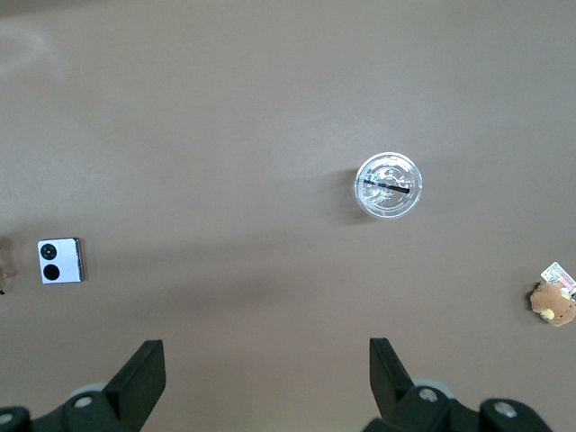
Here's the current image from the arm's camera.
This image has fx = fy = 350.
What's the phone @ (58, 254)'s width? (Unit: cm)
8.2 cm.

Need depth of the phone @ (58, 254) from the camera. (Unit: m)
0.656 m.

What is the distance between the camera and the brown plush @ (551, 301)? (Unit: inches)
24.7 in.

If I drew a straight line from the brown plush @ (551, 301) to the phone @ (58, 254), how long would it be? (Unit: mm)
919 mm.

